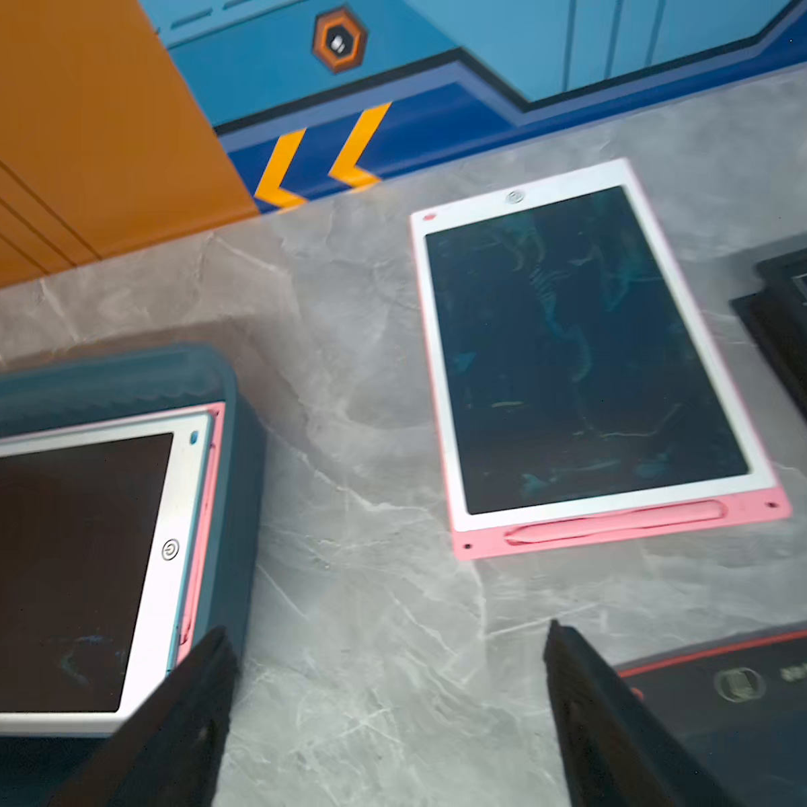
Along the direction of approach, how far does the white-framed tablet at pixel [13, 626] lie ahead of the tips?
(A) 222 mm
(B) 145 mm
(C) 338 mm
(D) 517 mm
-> B
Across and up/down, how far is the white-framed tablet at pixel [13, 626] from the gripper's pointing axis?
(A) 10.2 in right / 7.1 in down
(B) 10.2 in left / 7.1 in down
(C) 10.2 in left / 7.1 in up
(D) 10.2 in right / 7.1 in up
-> B
